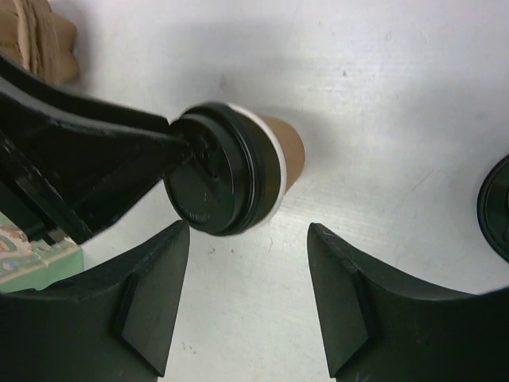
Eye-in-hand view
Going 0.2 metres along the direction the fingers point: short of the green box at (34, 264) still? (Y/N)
N.

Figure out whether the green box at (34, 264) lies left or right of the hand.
Left.

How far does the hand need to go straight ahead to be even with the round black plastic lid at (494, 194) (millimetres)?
About 47 millimetres.

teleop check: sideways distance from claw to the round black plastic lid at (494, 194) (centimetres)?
Right by 16.2 centimetres.

